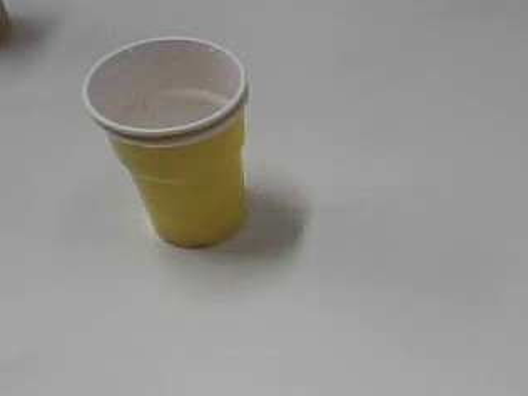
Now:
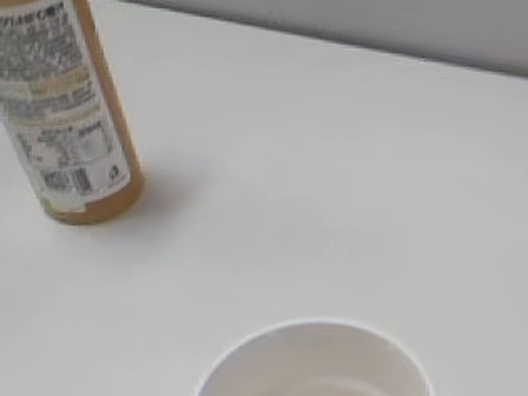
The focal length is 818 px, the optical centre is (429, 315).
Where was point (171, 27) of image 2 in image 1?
out of view
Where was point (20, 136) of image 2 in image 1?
out of view
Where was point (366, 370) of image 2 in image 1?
[200, 78]
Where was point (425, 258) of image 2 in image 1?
[244, 53]
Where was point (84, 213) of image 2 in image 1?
out of view
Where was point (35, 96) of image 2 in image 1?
out of view
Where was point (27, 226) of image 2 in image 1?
out of view
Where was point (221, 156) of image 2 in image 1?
[71, 0]
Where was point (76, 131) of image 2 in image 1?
out of view
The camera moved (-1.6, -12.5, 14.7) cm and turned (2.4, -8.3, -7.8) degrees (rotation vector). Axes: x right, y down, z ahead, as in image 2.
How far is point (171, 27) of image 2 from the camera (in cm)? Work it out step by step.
In image 1: out of view, so can't triangulate
Estimated depth ~ 51.8 cm
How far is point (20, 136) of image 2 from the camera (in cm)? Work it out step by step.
In image 1: out of view, so can't triangulate
Estimated depth ~ 36.3 cm
